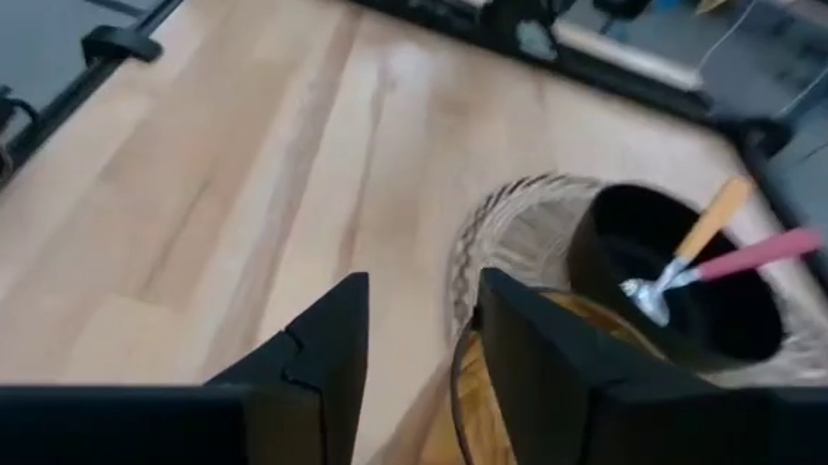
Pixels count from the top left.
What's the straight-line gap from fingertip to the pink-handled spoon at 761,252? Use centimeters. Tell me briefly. Approximately 38.9 centimetres.
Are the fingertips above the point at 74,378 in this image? Yes.
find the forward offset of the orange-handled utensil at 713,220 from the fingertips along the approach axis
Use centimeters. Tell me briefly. I'd say 26.3 centimetres.
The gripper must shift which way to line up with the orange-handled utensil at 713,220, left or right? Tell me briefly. Right, no doubt.
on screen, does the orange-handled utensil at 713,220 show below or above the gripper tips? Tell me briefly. The orange-handled utensil at 713,220 appears above the gripper tips in the shot.
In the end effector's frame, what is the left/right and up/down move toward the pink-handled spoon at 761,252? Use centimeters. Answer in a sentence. It's 29.2 centimetres right and 10.6 centimetres down in the gripper's frame.
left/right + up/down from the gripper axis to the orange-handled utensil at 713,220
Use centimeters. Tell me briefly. The gripper should go 27.0 centimetres right and 9.0 centimetres down.
